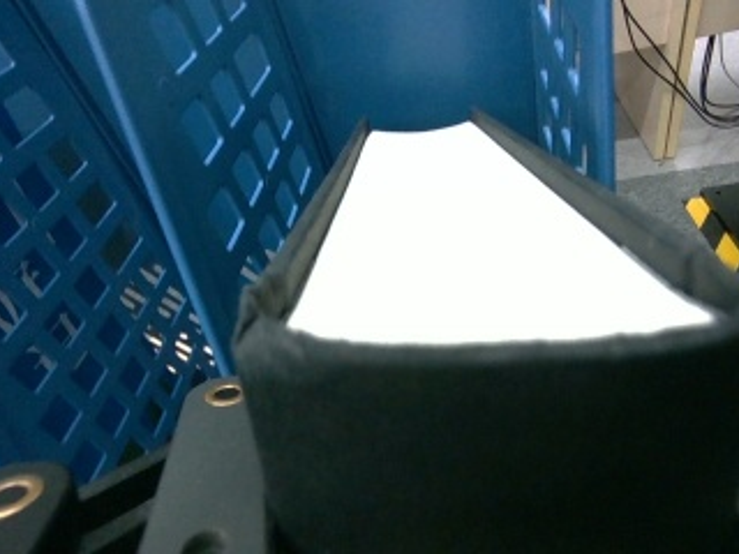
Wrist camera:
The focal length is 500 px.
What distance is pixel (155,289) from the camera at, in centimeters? Around 21.8 cm
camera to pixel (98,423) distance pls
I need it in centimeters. Around 19.0 cm
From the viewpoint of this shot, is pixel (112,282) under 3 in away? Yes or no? No
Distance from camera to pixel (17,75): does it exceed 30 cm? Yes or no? No
